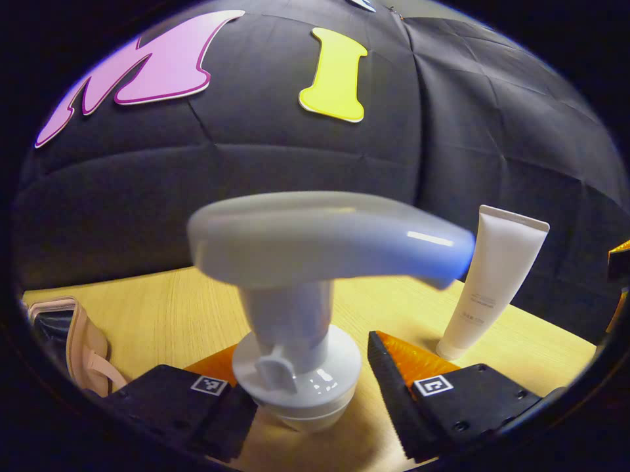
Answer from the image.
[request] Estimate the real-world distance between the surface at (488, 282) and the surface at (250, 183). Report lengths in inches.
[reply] 13.7 inches.
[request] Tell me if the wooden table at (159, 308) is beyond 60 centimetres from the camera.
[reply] No.
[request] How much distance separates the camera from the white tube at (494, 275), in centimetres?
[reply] 11.6 centimetres.
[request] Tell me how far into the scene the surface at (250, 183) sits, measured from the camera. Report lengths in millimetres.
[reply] 329 millimetres.
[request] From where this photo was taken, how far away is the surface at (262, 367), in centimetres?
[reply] 6.2 centimetres.
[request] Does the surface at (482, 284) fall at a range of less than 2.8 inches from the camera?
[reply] No.
